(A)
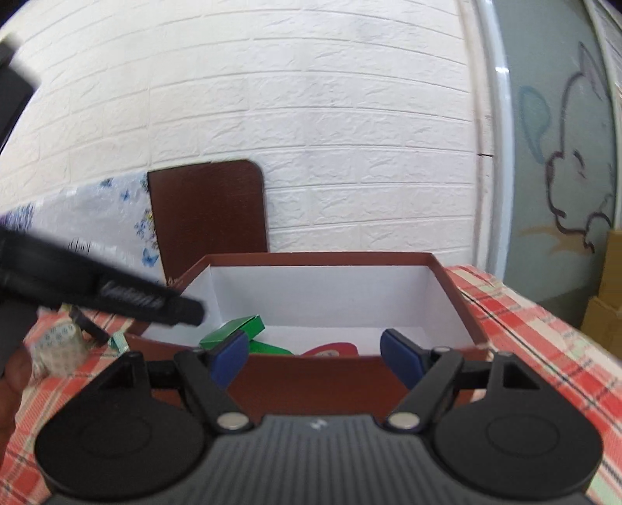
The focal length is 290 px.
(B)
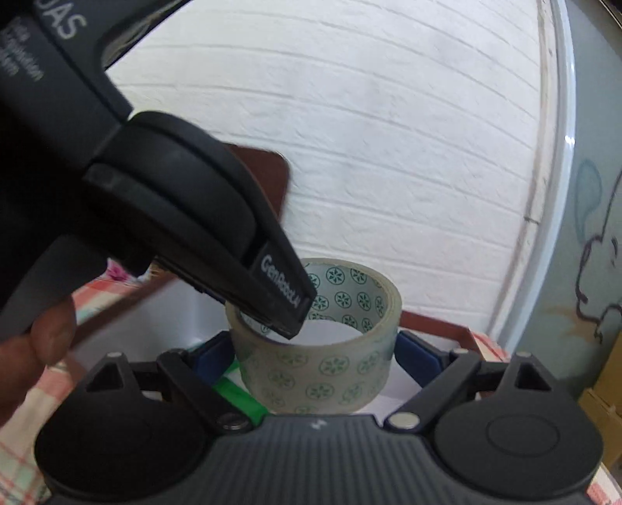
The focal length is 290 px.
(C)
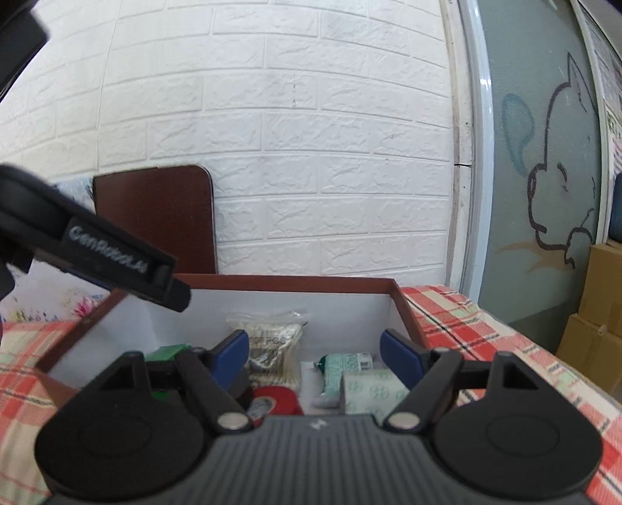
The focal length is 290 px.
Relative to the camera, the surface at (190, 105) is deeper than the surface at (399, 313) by thirteen centimetres.
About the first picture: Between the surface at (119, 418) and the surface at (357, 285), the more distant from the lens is the surface at (357, 285).
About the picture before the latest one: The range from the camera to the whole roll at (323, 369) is ten centimetres.
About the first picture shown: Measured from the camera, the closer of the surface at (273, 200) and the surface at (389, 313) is the surface at (389, 313).
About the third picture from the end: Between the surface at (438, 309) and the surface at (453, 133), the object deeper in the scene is the surface at (453, 133).
